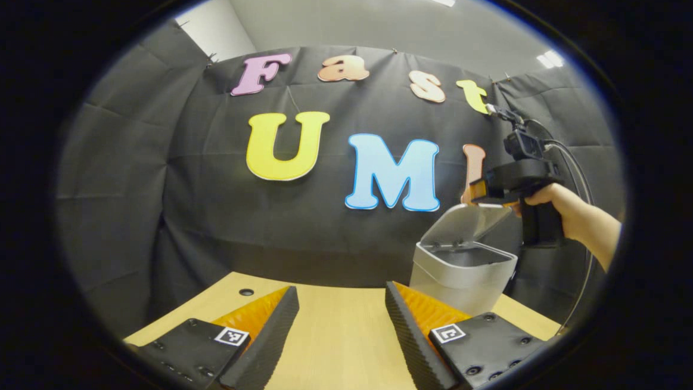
The distance from the camera to the surface at (331,235) is 0.556 m.
The surface at (208,101) appears at a camera distance of 0.551 m.
From where the picture was taken, the surface at (259,65) is about 0.566 m away.
